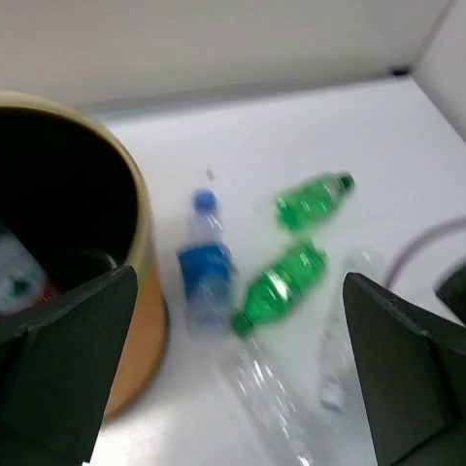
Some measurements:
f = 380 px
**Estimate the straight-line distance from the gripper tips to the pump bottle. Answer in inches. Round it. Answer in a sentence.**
I'd need a view that shows the pump bottle, and this one doesn't.

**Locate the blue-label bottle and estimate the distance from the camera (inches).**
206,267, 18 inches

